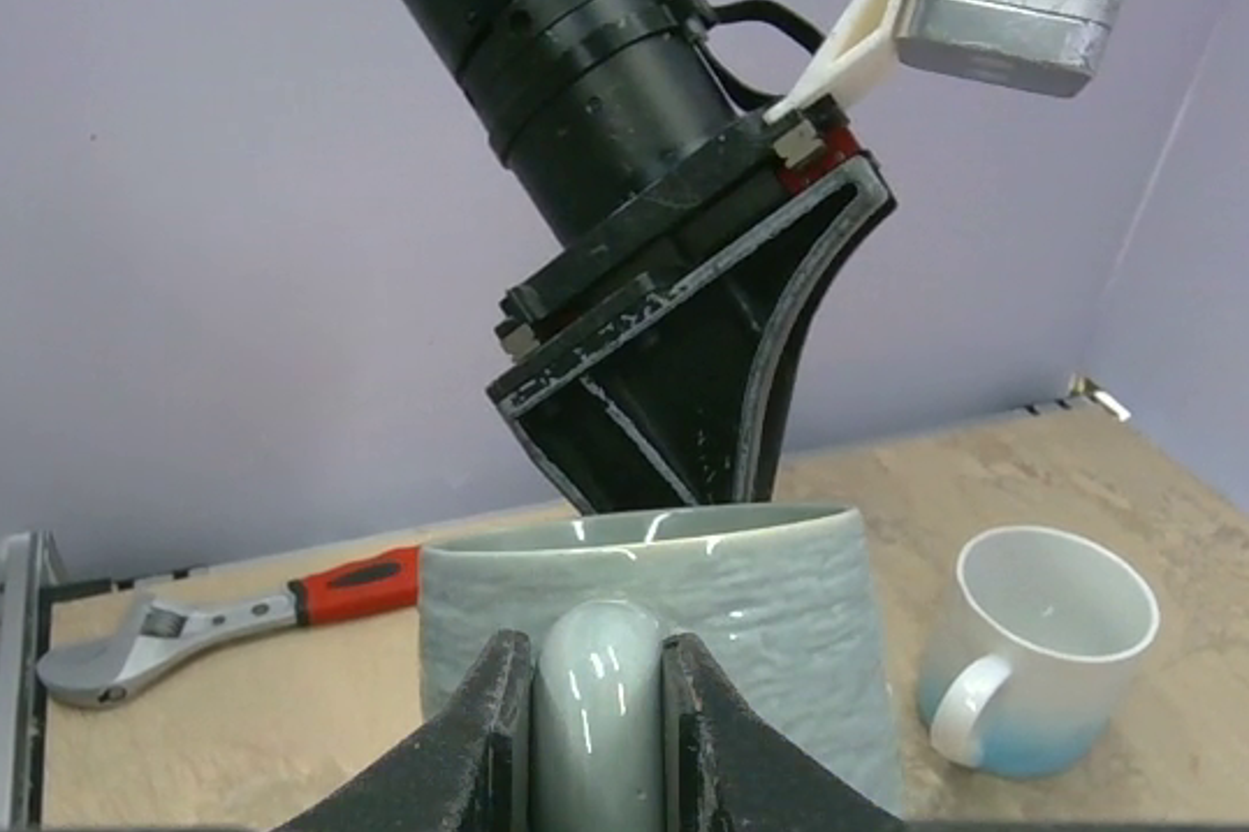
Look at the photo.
First claim: the red handle is not nearer the camera than the grey mug seen at (x=744, y=575). Second claim: the grey mug seen at (x=744, y=575) is not nearer the camera than the red handle. Which is accurate, the first claim or the second claim?
A) the first claim B) the second claim
-> A) the first claim
Suppose the red handle slid a tiny bit left within the picture. Would its on-screen distance from the white mug seen at (x=1057, y=675) grow?
A) no B) yes
-> B) yes
To widen the gap between the grey mug seen at (x=744, y=575) and the red handle by moving only the red handle, should it be shoved right or left in the image?
A) right B) left
-> B) left
Of the white mug seen at (x=1057, y=675) or the grey mug seen at (x=744, y=575), which would a right-moving sweep hit last?
A) the grey mug B) the white mug
-> B) the white mug
In a depth map coloured red for near and blue for far, would the grey mug seen at (x=744, y=575) be bluer than the red handle?
A) yes B) no
-> B) no
